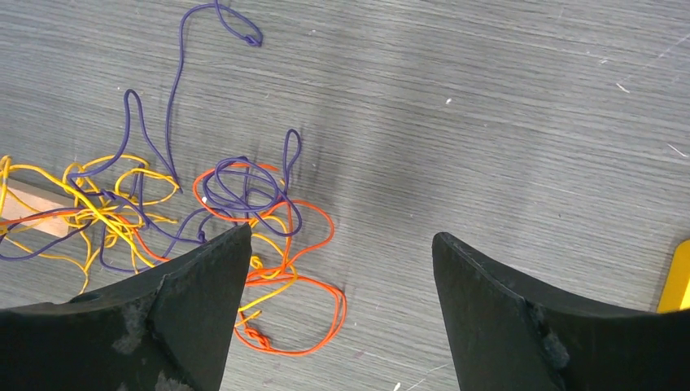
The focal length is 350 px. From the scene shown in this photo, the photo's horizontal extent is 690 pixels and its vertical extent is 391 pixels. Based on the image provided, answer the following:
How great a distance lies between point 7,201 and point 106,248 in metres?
0.07

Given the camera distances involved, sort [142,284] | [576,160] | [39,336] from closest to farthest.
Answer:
[39,336], [142,284], [576,160]

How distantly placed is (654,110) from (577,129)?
41mm

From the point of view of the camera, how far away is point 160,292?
0.261ft

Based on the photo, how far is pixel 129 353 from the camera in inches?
2.66

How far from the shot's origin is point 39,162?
257 millimetres

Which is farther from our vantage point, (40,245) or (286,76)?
(40,245)

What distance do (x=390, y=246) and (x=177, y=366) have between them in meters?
0.16

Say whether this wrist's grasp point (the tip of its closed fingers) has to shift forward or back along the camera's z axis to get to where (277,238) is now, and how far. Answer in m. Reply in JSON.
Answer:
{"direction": "forward", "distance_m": 0.090}

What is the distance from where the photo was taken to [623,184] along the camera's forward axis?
0.20 meters

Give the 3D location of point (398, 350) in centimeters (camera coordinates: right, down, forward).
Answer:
(3.5, 10.5, 24.0)

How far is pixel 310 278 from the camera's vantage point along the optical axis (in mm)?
241

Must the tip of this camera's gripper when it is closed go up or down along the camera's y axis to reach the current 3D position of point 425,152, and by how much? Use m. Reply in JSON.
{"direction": "up", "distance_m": 0.044}

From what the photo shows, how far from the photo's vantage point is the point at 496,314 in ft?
0.28

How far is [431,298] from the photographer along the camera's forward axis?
0.759ft

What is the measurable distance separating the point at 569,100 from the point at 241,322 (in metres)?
0.26

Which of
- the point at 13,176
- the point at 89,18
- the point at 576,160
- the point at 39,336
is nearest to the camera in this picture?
the point at 39,336

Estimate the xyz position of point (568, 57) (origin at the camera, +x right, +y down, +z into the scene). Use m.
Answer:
(0.127, -0.080, 0.199)

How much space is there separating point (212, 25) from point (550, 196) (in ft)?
0.78

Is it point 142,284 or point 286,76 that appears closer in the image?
point 142,284

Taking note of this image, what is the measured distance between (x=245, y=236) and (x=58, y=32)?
224 mm

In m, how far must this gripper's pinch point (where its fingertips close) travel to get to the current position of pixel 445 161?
0.10

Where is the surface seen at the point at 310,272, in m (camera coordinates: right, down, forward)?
(-0.025, 0.051, 0.240)

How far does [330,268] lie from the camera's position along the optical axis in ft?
0.78

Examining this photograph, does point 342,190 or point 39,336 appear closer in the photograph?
point 39,336

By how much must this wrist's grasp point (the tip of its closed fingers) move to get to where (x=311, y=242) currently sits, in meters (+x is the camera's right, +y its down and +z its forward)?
(-0.021, 0.014, 0.087)

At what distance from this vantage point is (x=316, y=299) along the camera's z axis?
0.24 m
